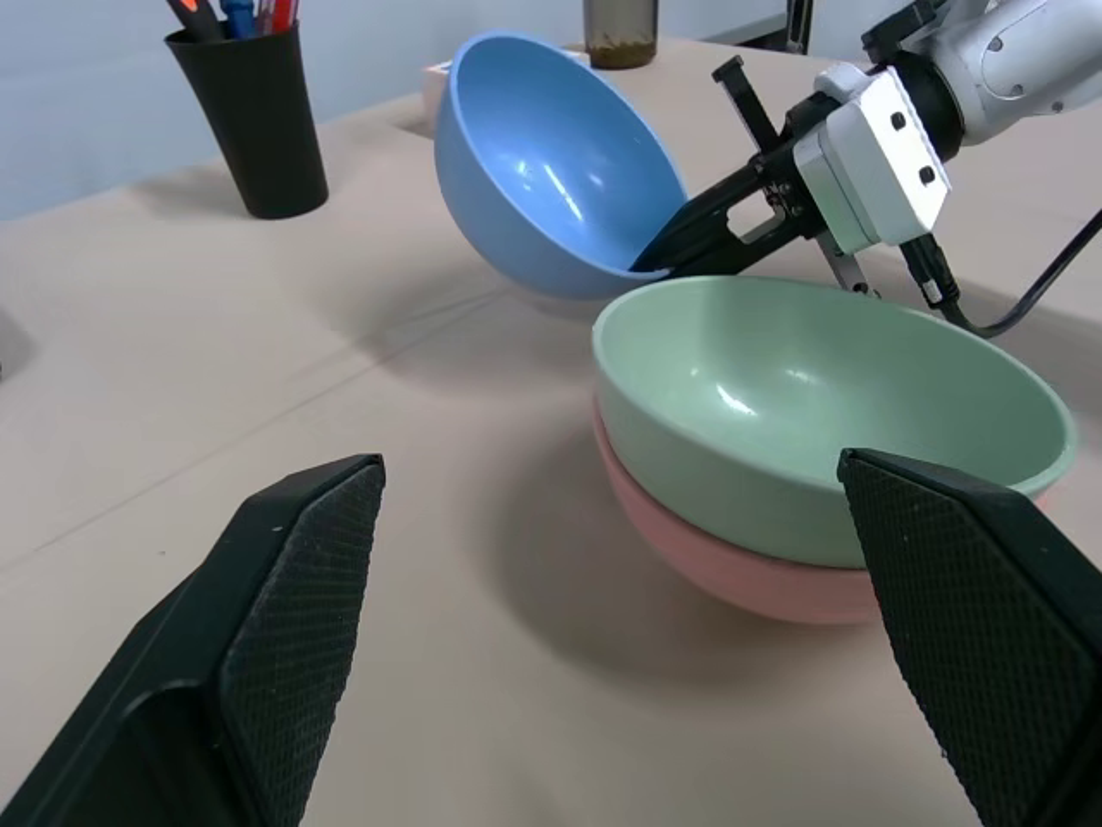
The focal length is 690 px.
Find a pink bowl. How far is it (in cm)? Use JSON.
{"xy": [782, 590], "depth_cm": 17.6}
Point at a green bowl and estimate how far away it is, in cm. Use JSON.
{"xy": [741, 379], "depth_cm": 27.6}
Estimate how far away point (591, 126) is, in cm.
35.4
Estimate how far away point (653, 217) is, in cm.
34.6
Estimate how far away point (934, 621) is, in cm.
7.8
